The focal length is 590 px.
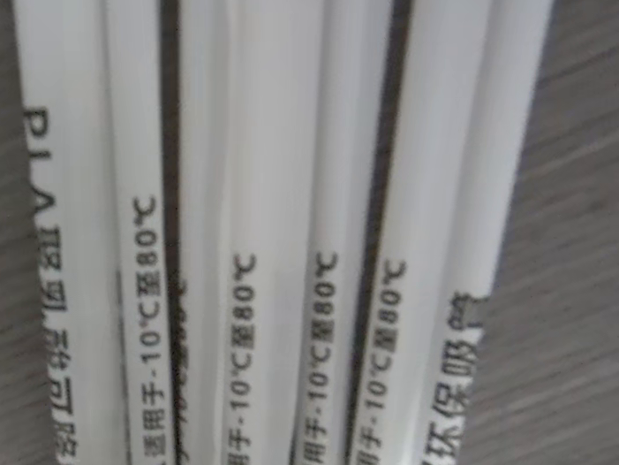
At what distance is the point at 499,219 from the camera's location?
0.360ft

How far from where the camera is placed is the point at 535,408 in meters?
0.12

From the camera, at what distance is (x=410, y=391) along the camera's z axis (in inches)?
4.33

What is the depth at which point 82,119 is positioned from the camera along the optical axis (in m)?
0.08

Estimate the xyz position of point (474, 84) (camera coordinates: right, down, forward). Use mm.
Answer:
(22, -19, 103)

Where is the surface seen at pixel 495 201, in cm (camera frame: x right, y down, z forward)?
(2.7, -0.3, 10.8)

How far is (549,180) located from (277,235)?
0.155 feet

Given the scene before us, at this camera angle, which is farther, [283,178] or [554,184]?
[554,184]

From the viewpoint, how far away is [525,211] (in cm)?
11.5

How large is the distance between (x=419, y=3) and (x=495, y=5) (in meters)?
0.01

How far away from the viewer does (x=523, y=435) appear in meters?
0.13

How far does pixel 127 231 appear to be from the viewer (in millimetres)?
87

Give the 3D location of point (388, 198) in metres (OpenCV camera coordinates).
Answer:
(0.011, -0.004, 0.103)

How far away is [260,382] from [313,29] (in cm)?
4.9

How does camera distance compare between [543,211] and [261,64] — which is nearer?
[261,64]

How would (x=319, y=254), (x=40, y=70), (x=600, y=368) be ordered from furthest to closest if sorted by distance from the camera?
(x=600, y=368), (x=319, y=254), (x=40, y=70)

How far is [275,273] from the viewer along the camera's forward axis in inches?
3.77

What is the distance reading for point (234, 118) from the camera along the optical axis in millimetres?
90

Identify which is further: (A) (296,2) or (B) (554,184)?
(B) (554,184)

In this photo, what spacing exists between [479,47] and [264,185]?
0.04 metres

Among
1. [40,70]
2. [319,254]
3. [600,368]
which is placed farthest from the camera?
[600,368]
